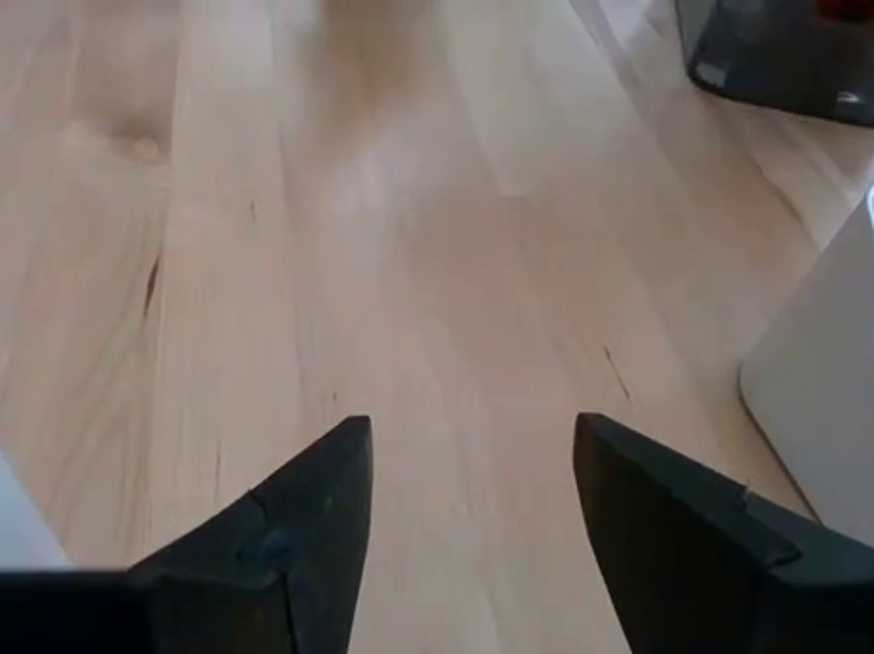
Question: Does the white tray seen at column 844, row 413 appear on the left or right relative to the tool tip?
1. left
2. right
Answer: 2. right

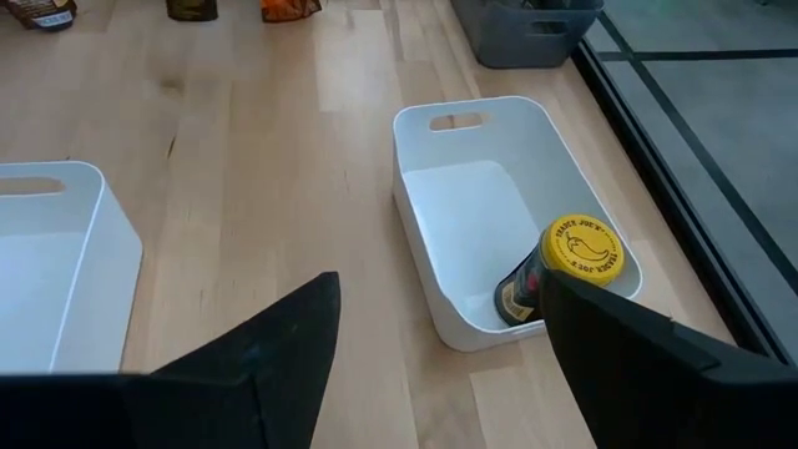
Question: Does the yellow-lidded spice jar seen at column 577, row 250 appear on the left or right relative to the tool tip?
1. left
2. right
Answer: 2. right

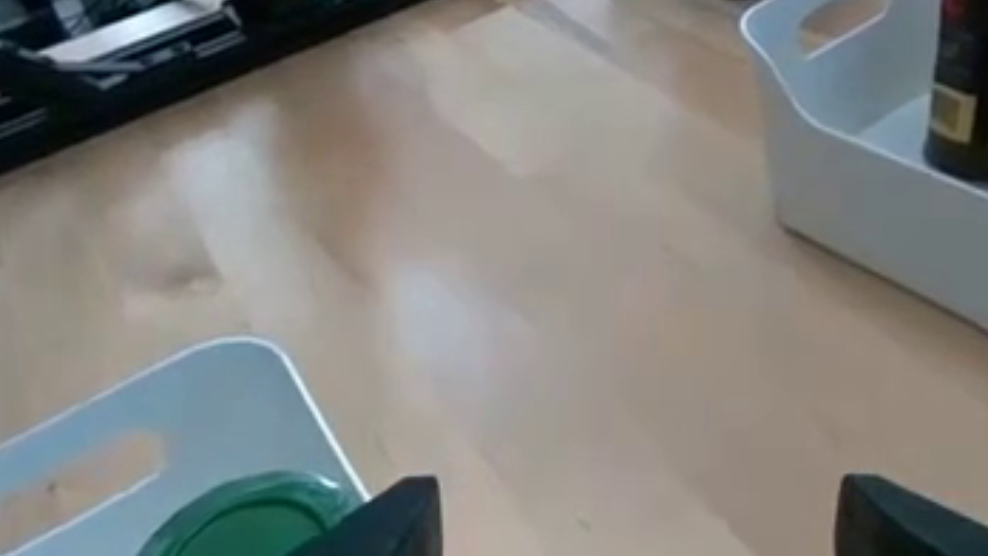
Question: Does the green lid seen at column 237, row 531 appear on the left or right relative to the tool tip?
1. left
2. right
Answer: 1. left

